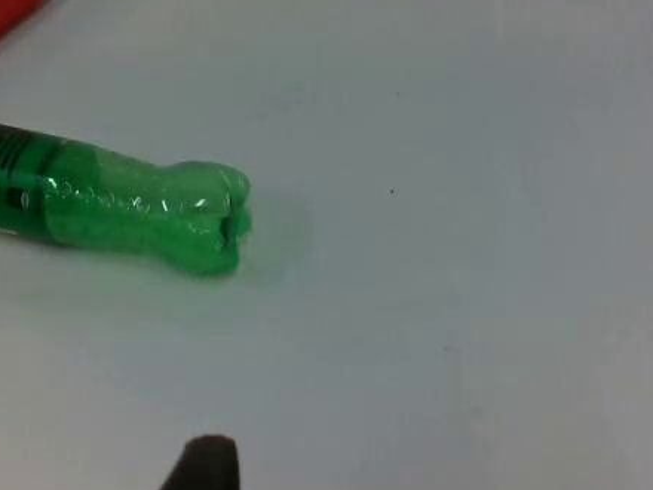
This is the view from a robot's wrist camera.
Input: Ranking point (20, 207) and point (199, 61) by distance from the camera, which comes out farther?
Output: point (199, 61)
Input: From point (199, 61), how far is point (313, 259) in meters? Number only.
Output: 0.192
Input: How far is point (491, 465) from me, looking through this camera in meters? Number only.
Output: 0.417
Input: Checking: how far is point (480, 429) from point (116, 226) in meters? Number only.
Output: 0.208
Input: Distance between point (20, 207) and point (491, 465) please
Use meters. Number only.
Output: 0.267
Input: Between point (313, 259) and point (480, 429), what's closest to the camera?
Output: point (480, 429)
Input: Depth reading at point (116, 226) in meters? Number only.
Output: 0.466
